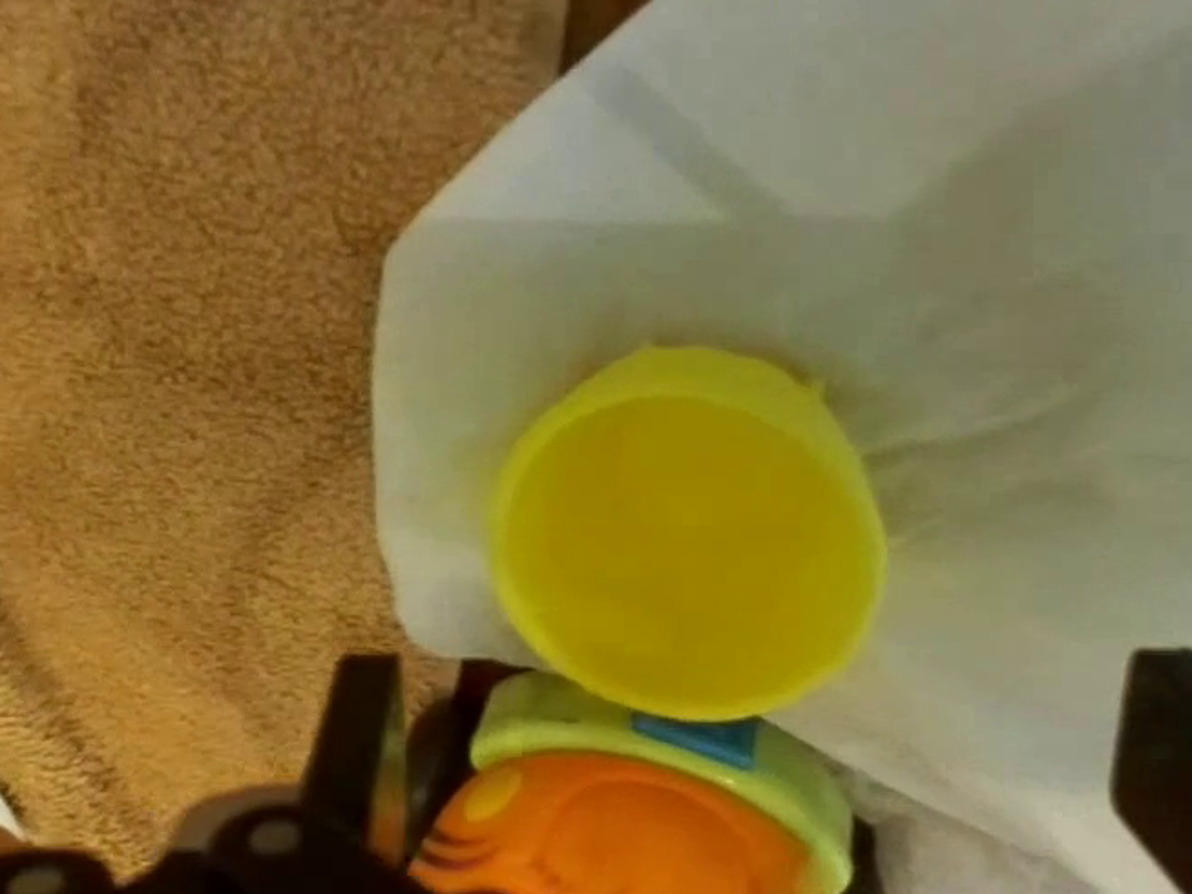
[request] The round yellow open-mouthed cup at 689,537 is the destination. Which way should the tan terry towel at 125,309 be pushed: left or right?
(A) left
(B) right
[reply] (B) right
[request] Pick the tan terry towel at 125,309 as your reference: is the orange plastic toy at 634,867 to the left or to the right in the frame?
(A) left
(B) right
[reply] (B) right
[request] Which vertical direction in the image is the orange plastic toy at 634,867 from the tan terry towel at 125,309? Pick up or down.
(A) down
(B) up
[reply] (A) down
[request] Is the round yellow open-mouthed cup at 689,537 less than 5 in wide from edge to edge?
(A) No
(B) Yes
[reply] (B) Yes
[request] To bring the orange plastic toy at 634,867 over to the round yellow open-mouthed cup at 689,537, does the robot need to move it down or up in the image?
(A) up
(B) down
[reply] (A) up
